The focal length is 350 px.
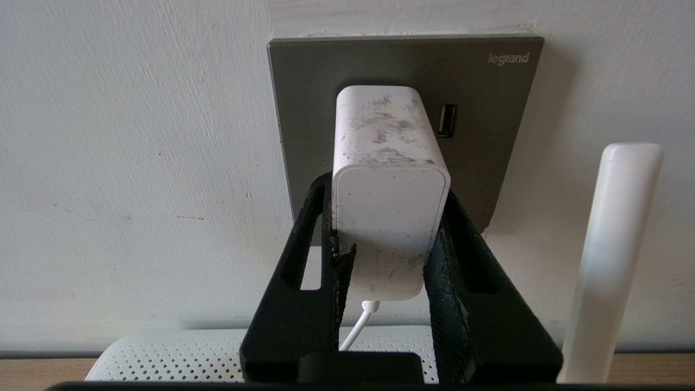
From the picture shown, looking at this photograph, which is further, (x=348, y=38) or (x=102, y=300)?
(x=102, y=300)

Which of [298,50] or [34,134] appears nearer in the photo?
[298,50]

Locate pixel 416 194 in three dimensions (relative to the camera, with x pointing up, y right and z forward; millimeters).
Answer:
(1, 18, 92)

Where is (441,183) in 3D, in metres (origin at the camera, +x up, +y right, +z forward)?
(0.004, 0.024, 0.090)

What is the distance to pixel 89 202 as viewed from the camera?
0.157 meters

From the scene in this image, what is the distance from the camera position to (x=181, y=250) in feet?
0.570

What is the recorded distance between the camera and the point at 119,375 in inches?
7.24

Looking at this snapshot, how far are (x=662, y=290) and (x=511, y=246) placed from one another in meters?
0.102

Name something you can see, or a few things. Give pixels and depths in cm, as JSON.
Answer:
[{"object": "socket", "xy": [488, 136], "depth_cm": 12.7}]

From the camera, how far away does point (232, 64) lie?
123 millimetres

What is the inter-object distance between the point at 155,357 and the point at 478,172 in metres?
0.190

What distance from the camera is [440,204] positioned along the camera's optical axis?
0.094m

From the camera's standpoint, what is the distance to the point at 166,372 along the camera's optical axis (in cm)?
18.1

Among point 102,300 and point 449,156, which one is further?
point 102,300

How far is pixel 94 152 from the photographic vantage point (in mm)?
142

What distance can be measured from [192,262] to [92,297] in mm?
69

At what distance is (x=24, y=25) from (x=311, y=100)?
0.321ft

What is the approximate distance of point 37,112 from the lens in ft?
0.435
